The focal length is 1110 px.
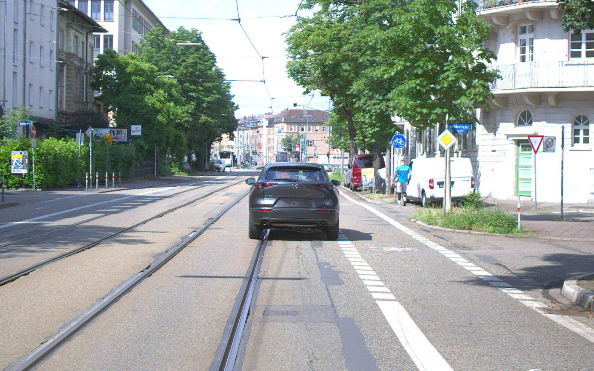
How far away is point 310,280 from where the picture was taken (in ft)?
47.7

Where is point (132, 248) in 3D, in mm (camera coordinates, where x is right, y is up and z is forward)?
(-2832, -1086, 19219)

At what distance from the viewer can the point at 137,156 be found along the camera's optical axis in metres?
76.7

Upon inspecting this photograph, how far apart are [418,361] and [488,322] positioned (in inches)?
111

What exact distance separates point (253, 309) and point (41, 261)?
598cm

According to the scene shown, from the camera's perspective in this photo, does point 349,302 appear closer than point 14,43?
Yes

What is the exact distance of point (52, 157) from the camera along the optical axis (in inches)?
2037

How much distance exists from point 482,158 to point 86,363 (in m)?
44.3

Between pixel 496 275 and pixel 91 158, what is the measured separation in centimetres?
4474

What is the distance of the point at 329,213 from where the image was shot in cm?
2095

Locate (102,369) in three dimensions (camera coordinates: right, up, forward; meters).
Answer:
(-1.43, -1.35, 8.22)

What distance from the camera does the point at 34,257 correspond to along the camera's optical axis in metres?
17.2

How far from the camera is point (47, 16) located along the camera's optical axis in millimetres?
75995

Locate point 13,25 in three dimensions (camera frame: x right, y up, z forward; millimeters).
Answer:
(-17119, 9641, 67240)

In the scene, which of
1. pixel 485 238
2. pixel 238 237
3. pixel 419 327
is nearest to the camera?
pixel 419 327

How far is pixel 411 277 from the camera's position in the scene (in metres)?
15.5

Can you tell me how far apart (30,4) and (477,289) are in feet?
201

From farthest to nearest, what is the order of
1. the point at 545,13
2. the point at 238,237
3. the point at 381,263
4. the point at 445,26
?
the point at 545,13, the point at 445,26, the point at 238,237, the point at 381,263

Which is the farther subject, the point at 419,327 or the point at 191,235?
the point at 191,235

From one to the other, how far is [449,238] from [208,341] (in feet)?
51.2

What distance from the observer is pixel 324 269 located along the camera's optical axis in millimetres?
16126

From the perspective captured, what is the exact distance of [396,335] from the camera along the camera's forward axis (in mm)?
10103

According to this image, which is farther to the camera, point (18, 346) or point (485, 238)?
point (485, 238)
